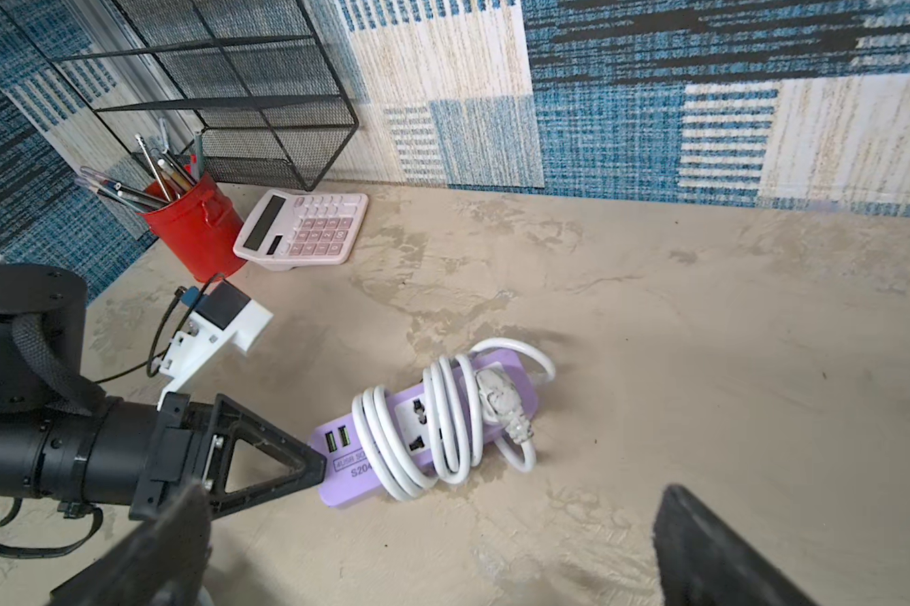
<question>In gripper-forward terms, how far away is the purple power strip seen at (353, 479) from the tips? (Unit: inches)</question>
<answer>Around 5.8 inches forward.</answer>
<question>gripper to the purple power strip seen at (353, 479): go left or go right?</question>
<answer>I'm going with left.</answer>
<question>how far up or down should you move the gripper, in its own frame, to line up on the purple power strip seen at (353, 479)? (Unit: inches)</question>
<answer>Go 6.7 inches down.</answer>
